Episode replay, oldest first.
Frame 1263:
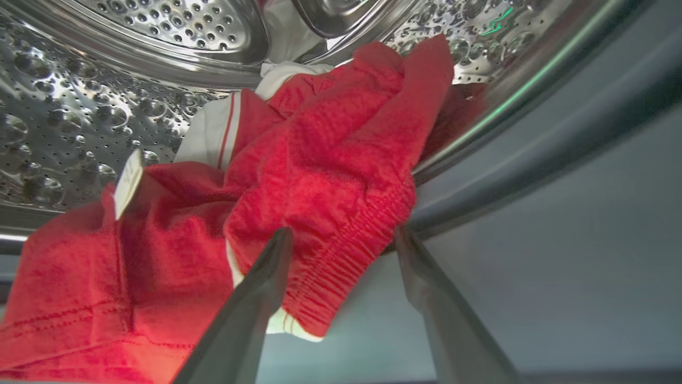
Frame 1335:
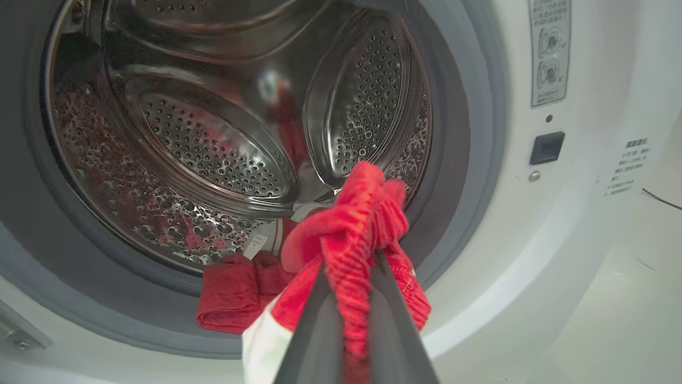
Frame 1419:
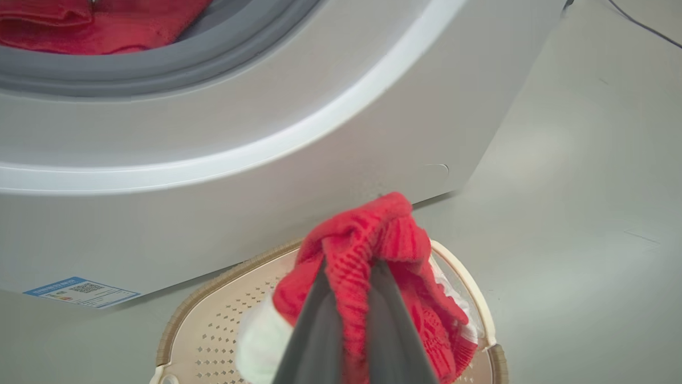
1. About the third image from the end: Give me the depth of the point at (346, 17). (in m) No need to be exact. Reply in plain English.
The camera is 0.27 m from the point at (346, 17).
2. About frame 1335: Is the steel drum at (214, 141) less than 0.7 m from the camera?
yes
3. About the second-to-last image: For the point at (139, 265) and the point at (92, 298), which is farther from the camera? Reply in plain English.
The farther one is the point at (139, 265).
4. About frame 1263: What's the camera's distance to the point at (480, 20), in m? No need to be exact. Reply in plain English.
Its depth is about 0.25 m.
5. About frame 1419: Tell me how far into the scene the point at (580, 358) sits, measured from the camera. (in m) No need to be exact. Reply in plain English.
Estimated at 0.37 m.
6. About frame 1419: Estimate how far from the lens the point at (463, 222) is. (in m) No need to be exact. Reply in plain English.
Somewhere near 0.45 m.
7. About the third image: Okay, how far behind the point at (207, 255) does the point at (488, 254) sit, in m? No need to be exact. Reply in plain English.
My estimate is 0.13 m.
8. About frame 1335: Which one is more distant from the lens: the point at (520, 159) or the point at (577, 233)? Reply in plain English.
The point at (577, 233) is the more distant one.
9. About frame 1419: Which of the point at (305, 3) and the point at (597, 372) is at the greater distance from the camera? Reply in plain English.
I think the point at (597, 372).
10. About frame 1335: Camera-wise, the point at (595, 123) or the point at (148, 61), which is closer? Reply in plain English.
The point at (595, 123) is the nearer one.
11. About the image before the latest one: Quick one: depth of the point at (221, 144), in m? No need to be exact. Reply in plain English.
Around 0.49 m.
